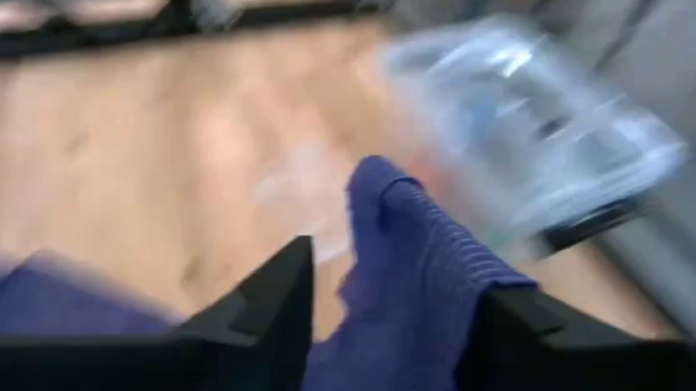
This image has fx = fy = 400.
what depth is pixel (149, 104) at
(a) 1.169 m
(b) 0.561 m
b
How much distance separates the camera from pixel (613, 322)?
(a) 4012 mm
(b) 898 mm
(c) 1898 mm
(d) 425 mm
d
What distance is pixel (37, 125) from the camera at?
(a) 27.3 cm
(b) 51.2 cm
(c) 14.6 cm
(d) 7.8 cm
b
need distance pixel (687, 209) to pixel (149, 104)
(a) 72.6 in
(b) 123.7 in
a
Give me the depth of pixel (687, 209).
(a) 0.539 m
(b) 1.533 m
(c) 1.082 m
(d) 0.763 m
b
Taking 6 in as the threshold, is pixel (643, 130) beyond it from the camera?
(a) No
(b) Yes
b
